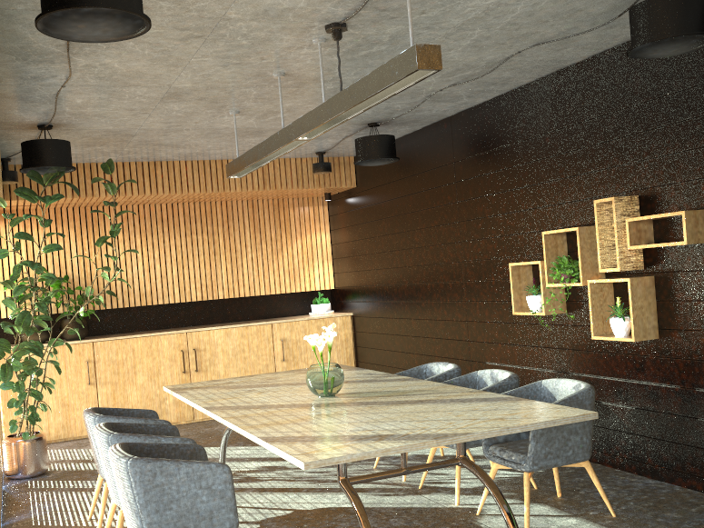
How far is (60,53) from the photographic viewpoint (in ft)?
17.9

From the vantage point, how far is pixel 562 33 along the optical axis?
6.09 meters

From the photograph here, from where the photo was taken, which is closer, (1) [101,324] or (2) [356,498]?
(2) [356,498]

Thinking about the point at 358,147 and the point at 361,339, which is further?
the point at 361,339

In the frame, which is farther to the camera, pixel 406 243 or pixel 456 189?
pixel 406 243

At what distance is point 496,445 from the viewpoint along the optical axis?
5.84m

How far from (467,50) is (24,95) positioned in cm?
356

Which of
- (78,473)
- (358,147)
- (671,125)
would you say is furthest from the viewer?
(358,147)

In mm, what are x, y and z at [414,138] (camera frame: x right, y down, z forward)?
(751, -1505, 9762)

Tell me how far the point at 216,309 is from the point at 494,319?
16.1ft

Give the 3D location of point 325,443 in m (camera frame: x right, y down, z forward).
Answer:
(-0.14, 0.98, 4.37)

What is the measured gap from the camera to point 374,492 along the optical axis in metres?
6.73

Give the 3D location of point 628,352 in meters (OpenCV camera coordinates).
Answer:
(2.27, 0.73, 6.67)

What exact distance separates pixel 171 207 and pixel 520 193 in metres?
5.57

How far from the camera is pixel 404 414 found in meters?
5.07

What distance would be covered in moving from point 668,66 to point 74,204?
303 inches

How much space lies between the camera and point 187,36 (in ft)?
17.5

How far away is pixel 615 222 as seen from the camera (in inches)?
251

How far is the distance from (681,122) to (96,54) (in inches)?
166

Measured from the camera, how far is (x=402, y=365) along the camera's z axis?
10474 mm

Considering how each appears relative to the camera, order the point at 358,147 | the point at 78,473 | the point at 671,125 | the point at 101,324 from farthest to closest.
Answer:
the point at 101,324 > the point at 358,147 > the point at 78,473 > the point at 671,125

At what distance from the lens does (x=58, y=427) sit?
1019 centimetres

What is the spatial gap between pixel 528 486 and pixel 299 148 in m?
5.99
